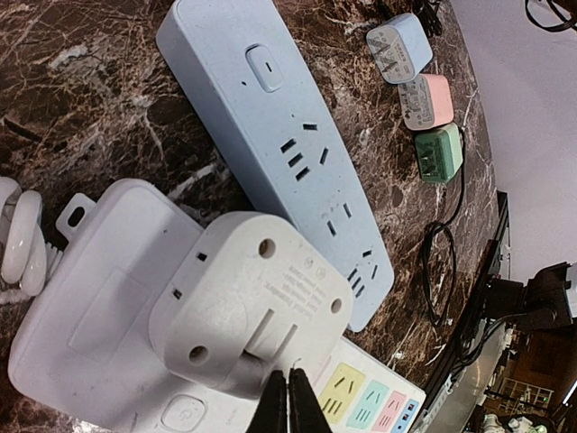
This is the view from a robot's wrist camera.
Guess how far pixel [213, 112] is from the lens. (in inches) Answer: 4.2in
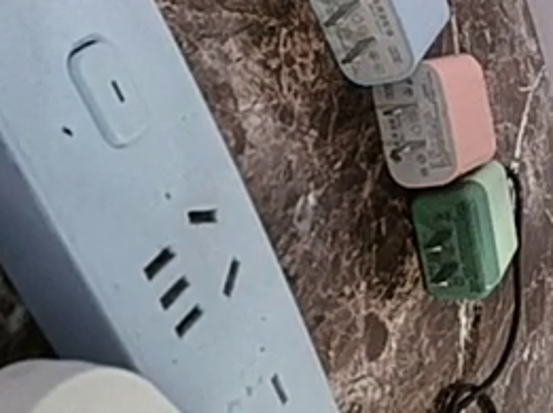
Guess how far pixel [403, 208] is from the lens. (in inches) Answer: 10.3in
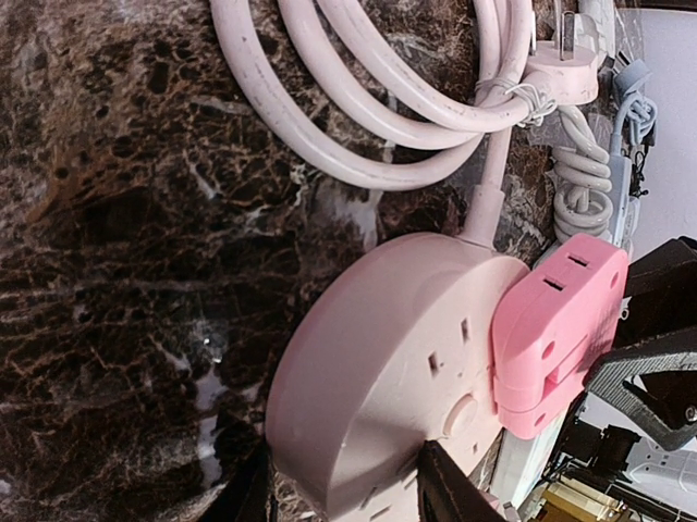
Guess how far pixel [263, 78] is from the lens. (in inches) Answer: 2.5in
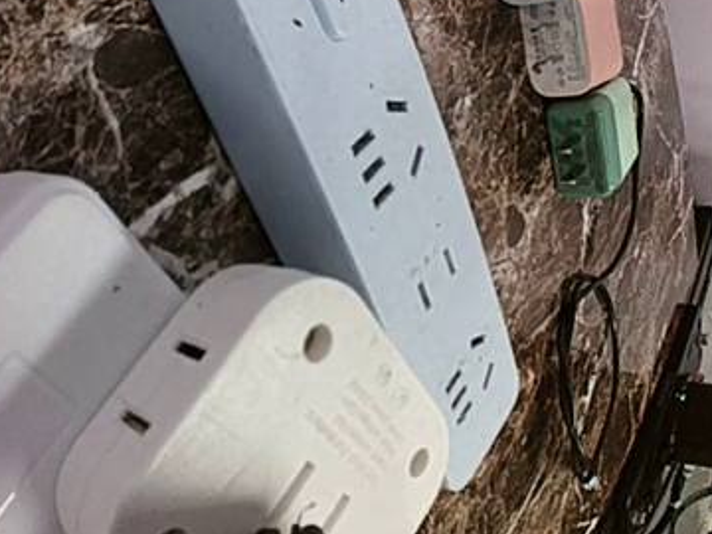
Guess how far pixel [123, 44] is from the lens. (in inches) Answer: 4.7in
